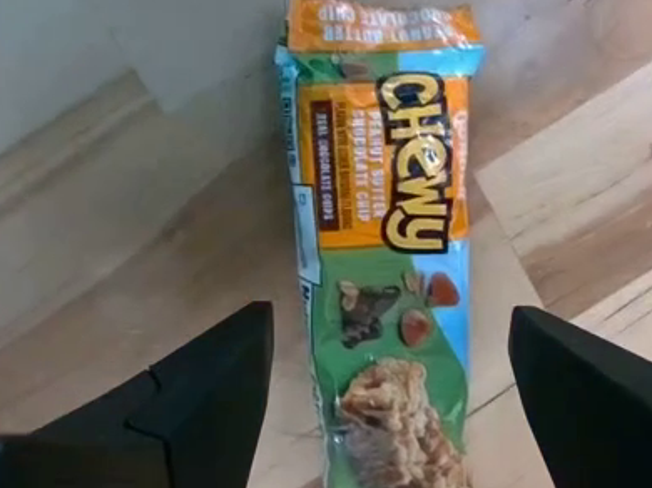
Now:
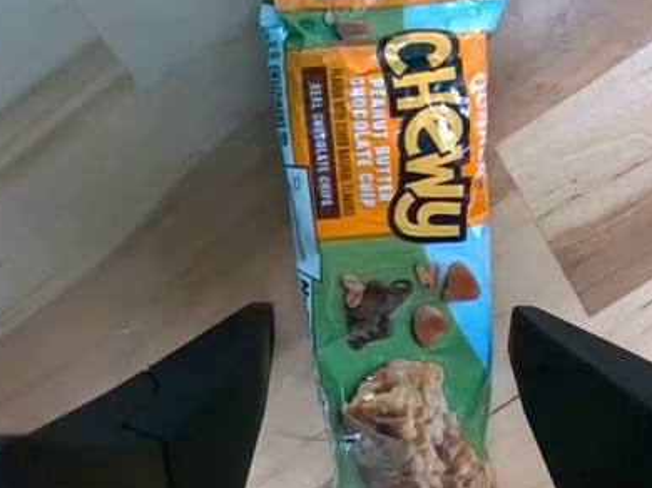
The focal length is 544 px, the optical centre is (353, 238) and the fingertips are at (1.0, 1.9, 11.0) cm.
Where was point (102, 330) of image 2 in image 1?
[115, 329]
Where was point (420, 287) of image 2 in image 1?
[407, 293]
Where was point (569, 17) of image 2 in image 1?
[537, 65]
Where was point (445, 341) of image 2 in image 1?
[428, 343]
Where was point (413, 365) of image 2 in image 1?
[400, 363]
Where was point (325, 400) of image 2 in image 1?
[319, 395]
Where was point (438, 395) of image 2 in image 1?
[421, 391]
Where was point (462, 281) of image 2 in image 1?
[444, 289]
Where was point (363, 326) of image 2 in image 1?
[356, 327]
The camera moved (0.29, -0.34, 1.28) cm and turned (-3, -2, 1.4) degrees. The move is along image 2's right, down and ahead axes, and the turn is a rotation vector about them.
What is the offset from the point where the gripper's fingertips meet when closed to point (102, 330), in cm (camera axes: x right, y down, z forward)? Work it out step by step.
In image 1: (115, 329)
Lens distortion: small
With the camera's turn undone = (115, 329) rotated by (3, 2, -1.4) degrees = (141, 304)
Disparity in x = 141 - 102 = 39 px
Pixels from centre = 141 - 353 = -212 px
Depth = (focal length · move right - pixels from centre · move ahead) / disparity = (544 · 0.29 - (-212) · 1.28) / 39 = (157.76 - (-271.36)) / 39 = 429.12 / 39 = 11.0 cm
Right of the camera = (x - centre x) · depth / focal length = (102 - 353) · 11.0 / 544 = -5.1 cm
Down from the camera = (y - centre y) · depth / focal length = (330 - 238) · 11.0 / 544 = 1.9 cm
From the fingertips = (right, down, depth) - fingertips = (-5.1, 1.9, 11.0) - (1.0, 1.9, 11.0) = (-6.1, 0.0, 0.0) cm
Between the fingers? no
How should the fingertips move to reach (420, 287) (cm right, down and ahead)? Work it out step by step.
In image 1: (407, 293)
Lens distortion: small
With the camera's turn undone = (407, 293) rotated by (3, 2, -1.4) degrees = (427, 263)
Disparity in y = 263 - 287 = -24 px
Pixels from centre = 263 - 238 = 25 px
Depth = (focal length · move down - pixels from centre · move ahead) / disparity = (544 · (-0.34) - 25 · 1.28) / (-24) = (-184.96 - 32) / (-24) = -216.96 / (-24) = 9.0 cm
Right of the camera = (x - centre x) · depth / focal length = (420 - 353) · 9.0 / 544 = 1.1 cm
Down from the camera = (y - centre y) · depth / focal length = (287 - 238) · 9.0 / 544 = 0.8 cm
From the fingertips = (right, down, depth) - fingertips = (1.1, 0.8, 9.0) - (1.0, 1.9, 11.0) = (0.1, -1.1, -2.0) cm
Between the fingers? maybe
